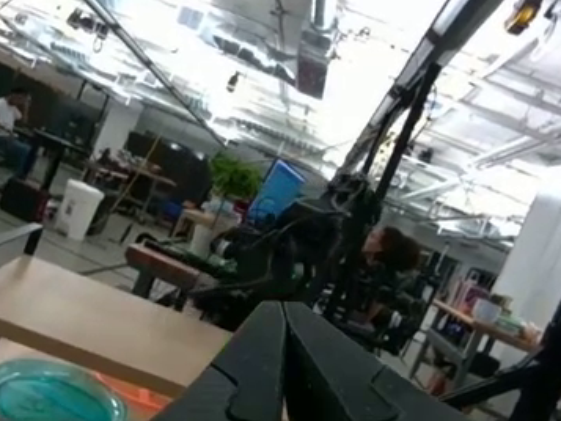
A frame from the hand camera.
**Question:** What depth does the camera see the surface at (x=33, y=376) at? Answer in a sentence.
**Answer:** The surface at (x=33, y=376) appears at a camera distance of 0.59 metres.

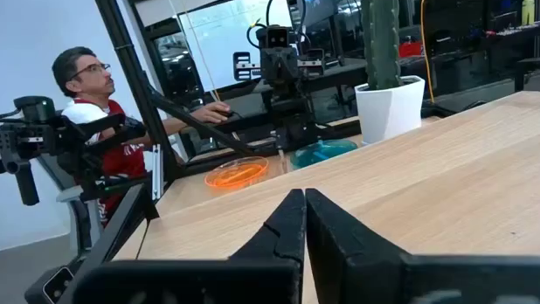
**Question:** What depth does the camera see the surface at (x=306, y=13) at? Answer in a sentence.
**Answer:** The surface at (x=306, y=13) appears at a camera distance of 1.36 metres.

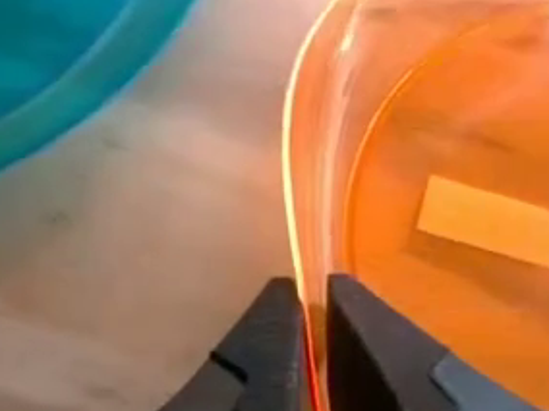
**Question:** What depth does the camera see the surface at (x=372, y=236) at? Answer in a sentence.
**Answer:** The surface at (x=372, y=236) appears at a camera distance of 0.13 metres.

